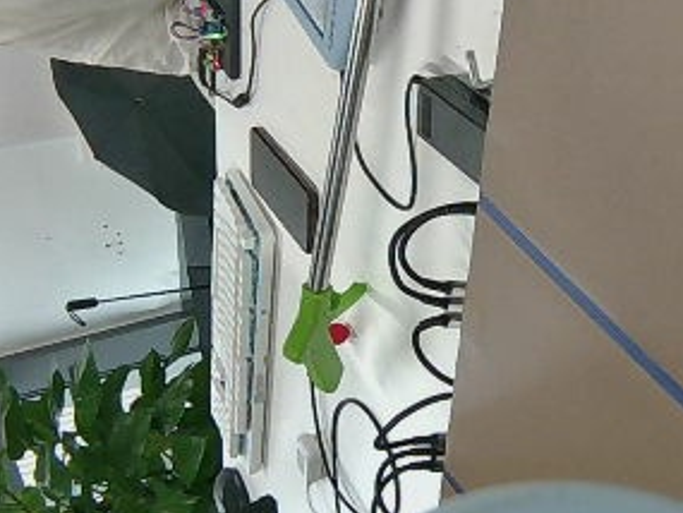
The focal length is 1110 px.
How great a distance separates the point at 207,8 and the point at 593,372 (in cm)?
77.2

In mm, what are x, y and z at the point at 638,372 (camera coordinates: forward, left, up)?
(573, -156, -61)

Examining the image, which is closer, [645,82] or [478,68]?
[645,82]

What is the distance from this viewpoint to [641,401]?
0.577 m

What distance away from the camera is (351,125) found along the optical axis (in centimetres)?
87.2

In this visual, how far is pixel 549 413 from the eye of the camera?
2.185 feet

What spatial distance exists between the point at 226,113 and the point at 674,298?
864mm

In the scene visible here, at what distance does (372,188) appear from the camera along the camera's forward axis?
0.994 meters

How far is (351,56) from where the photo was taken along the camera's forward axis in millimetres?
840

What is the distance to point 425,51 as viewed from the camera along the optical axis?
0.850m

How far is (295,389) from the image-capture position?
132.6 cm

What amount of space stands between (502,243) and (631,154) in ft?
0.480

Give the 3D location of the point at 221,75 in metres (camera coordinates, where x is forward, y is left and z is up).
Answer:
(1.297, 0.136, 0.207)

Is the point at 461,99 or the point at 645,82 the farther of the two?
the point at 461,99

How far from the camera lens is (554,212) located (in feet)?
1.999

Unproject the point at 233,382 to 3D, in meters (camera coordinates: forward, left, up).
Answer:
(1.430, 0.134, -0.159)

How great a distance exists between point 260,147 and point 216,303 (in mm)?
292

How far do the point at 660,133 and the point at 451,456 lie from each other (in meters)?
0.364

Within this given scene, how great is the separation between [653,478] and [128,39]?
1.193 meters

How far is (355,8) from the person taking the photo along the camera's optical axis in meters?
0.821
